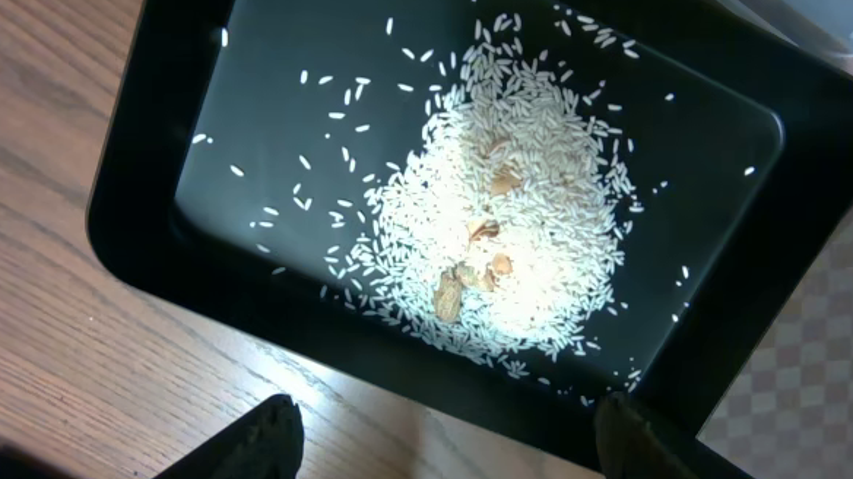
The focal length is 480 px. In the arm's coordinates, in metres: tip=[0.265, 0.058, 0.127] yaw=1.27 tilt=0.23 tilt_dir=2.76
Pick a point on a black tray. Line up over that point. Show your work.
Black tray: pixel (149, 206)
Spot straight below the gripper: (437, 257)
Gap right in the image ≈ -0.131 m
Gap up in the image ≈ 0.024 m
Image right, in the arm's axes = (cos(yaw), sin(yaw)) = (cos(1.27), sin(1.27)) = (0.296, 0.955)
Image up, in the arm's axes = (-sin(yaw), cos(yaw)) = (-0.955, 0.296)
Move = gap right × image right + gap up × image up = -0.131 × (0.296, 0.955) + 0.024 × (-0.955, 0.296) = (-0.062, -0.118) m
Target = tip + move = (0.265, 0.058) + (-0.062, -0.118) = (0.203, -0.060) m
Length of the move = √((-0.062)² + (-0.118)²) = 0.133 m
Lined up before moving (within 0.02 m)? 0.133 ≥ 0.02, so no
